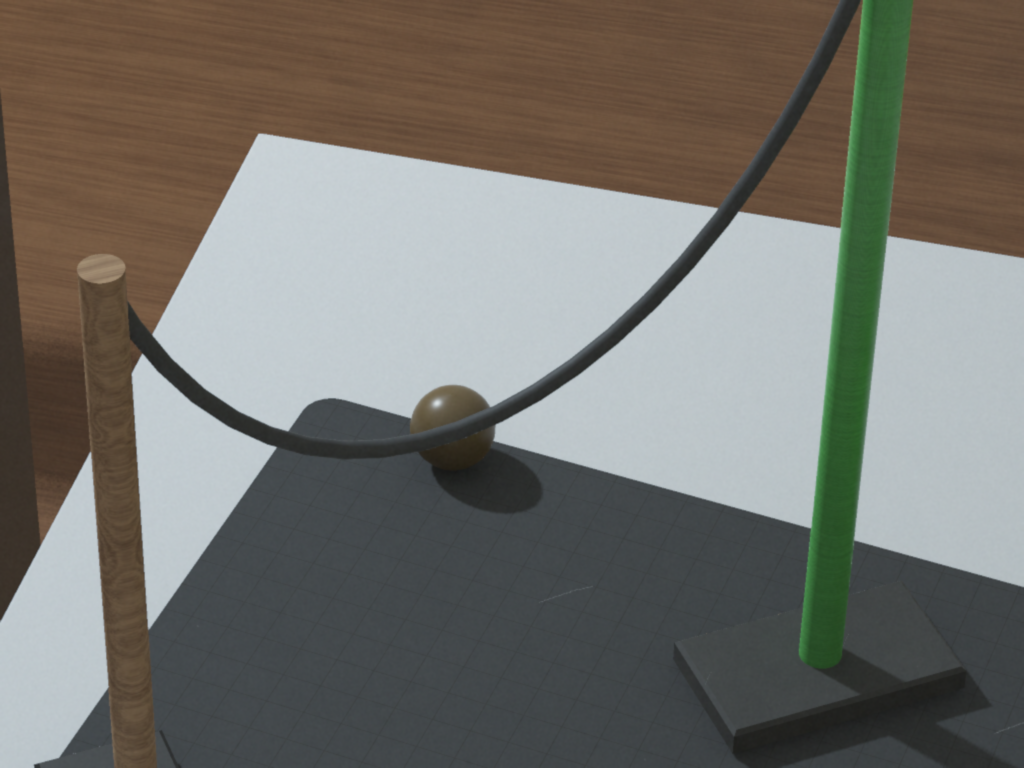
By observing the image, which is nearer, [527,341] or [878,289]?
[878,289]

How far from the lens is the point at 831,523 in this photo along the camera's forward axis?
5.186 ft

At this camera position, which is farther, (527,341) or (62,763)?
(527,341)

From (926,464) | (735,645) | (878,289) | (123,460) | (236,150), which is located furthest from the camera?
(236,150)

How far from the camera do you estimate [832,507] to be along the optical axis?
1575 millimetres

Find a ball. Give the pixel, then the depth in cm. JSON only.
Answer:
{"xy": [447, 411], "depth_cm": 173.7}

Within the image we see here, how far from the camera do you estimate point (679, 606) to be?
1.69 metres

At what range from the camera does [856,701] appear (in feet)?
5.33

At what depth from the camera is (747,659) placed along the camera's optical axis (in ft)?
5.39

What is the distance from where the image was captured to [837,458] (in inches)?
61.28

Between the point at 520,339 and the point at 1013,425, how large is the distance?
0.853 feet

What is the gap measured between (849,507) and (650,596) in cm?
15.4

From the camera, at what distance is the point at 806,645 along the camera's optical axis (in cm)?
163.4

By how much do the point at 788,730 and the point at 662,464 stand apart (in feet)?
0.66

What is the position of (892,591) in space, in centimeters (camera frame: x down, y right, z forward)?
(9.9, 18.1, 168.0)

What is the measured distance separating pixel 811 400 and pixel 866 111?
1.291 feet

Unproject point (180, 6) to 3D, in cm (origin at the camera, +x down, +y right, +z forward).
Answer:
(-34.6, -30.4, 322.9)

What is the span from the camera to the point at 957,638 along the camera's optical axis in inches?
66.03
